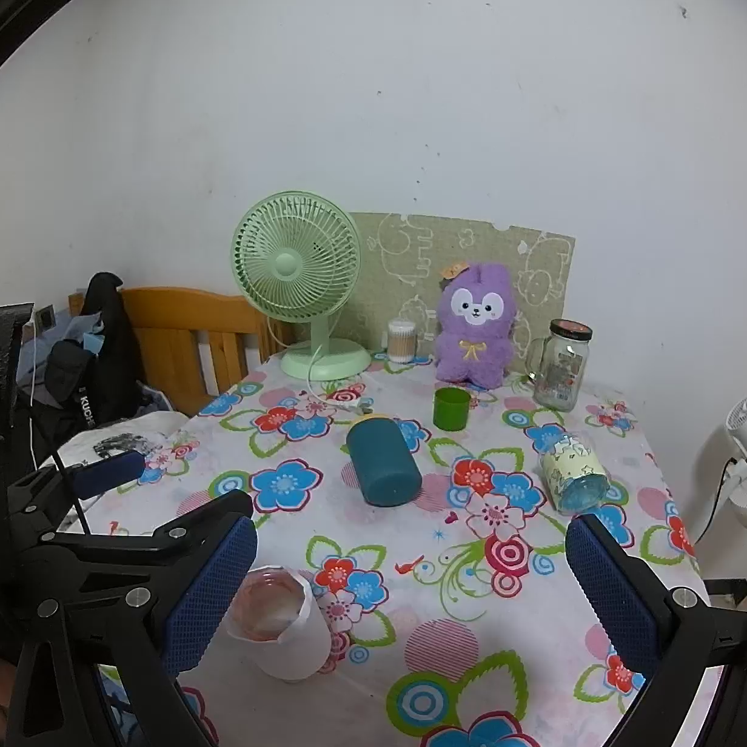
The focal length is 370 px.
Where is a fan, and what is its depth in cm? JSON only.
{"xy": [296, 247], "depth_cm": 48.6}
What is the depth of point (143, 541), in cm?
10.3
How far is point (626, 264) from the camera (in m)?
0.577
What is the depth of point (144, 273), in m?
0.792
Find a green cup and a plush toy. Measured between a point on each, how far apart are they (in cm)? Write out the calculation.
Green cup: pixel (451, 402), depth ≈ 50.1 cm
Plush toy: pixel (478, 309), depth ≈ 61.0 cm
Offset in the image plane ≈ 17.2 cm
Depth offset = 61.0 − 50.1 = 10.9 cm
Total distance = √(offset in the image plane² + depth offset²) = √(17.2² + 10.9²) = 20.4 cm
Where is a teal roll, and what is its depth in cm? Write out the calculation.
Location: (387, 473)
Opposite edges: (355, 470), (410, 453)
Size in the image = √((410 − 355)² + (470 − 453)²) = 58 px
Real size ≈ 6.0 cm
Depth = focal length × real size / size in the image = 370 × 6.0 / 58 = 38.3 cm
